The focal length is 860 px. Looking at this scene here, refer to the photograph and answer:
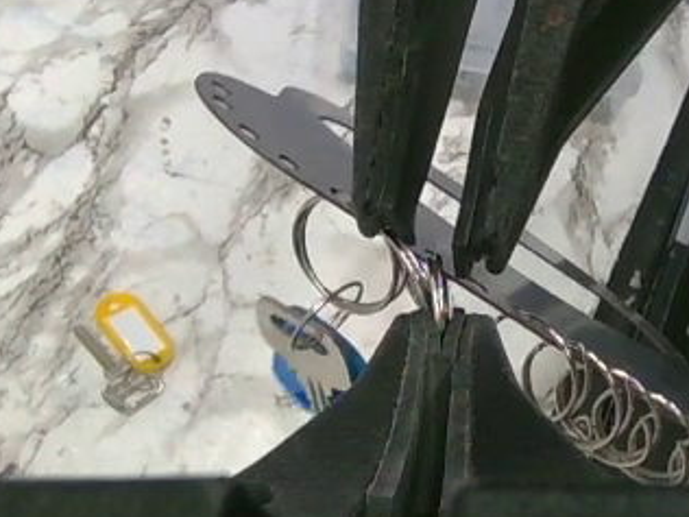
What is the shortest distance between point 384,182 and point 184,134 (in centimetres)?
40.1

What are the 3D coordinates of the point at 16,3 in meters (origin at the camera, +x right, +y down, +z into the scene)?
(-0.199, -0.157, 0.556)

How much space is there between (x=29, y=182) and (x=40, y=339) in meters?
0.095

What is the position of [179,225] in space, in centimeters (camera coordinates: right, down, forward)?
(-8.7, -1.8, 48.3)

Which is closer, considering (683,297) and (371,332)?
(371,332)

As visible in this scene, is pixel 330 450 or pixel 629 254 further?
pixel 629 254

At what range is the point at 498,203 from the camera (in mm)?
128

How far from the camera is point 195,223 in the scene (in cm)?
48.5

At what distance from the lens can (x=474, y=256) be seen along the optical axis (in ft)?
0.444

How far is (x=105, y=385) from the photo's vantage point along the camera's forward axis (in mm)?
426

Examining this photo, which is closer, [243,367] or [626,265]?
[243,367]

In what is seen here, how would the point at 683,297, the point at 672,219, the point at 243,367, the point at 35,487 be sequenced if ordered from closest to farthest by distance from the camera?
the point at 35,487
the point at 243,367
the point at 683,297
the point at 672,219

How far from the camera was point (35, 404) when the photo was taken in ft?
1.369

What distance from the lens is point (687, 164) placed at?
57.3 centimetres

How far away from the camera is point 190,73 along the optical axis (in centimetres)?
54.6

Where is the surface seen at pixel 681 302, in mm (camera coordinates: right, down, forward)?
(205, 27, 499)

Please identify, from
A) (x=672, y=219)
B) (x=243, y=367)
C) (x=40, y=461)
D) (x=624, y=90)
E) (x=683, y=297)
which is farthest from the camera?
(x=624, y=90)

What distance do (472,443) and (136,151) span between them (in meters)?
0.445

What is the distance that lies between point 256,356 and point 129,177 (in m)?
0.130

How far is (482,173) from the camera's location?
12.7cm

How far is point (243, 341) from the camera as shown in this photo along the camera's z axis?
0.449m

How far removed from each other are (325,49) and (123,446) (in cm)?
29.2

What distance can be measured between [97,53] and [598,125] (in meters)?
0.329
